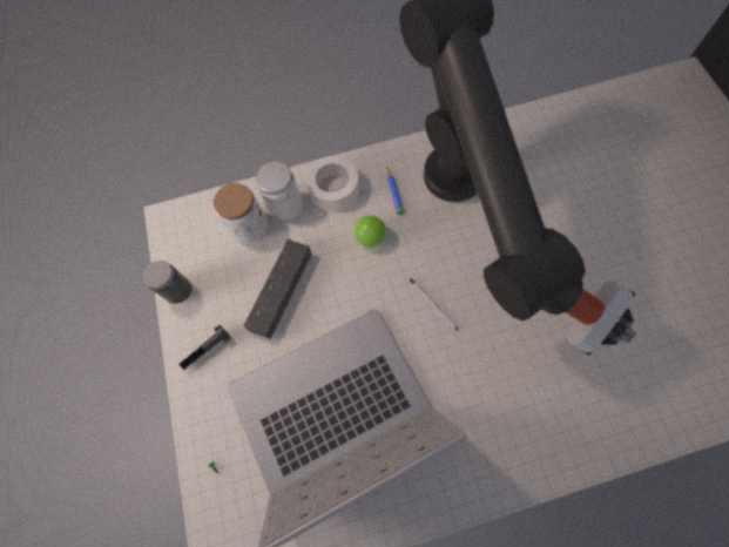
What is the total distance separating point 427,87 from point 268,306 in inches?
55.75

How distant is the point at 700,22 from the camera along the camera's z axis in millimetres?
2040

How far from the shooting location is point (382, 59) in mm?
2049

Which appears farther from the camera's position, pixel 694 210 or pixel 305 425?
pixel 694 210

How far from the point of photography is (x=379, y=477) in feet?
2.237

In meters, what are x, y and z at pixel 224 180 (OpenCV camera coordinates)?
(-0.549, -0.367, 1.855)

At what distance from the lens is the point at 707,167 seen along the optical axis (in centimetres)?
105.8

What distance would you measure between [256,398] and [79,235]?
1306mm

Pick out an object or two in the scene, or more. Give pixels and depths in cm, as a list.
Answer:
- bolt (206, 346): 93.1 cm
- box (278, 289): 95.5 cm
- jar (279, 190): 95.1 cm

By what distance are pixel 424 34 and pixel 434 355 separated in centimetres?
57.4

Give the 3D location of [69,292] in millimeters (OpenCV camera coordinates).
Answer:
(-1063, 70, 1706)

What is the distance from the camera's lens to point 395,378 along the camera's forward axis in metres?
0.904

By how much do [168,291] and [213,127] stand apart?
123.3cm

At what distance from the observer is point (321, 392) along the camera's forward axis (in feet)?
2.957

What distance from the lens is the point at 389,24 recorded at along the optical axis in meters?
2.125

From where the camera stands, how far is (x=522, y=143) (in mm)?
1106

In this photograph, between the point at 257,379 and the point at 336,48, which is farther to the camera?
the point at 336,48

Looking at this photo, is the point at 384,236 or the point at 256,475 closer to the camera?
the point at 256,475
